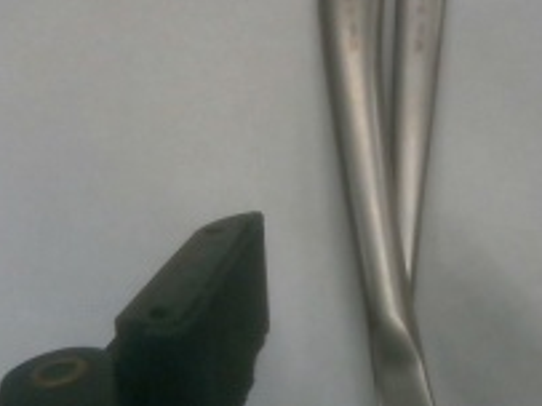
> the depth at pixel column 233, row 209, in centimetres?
I'd estimate 14.9 centimetres.
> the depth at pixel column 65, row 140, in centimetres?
I'd estimate 16.1 centimetres.
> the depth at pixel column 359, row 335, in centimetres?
I'd estimate 13.7 centimetres.
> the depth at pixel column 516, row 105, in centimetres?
I'd estimate 14.0 centimetres.
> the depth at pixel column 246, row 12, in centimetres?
I'd estimate 16.0 centimetres.
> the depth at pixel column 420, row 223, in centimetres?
I'd estimate 13.7 centimetres.
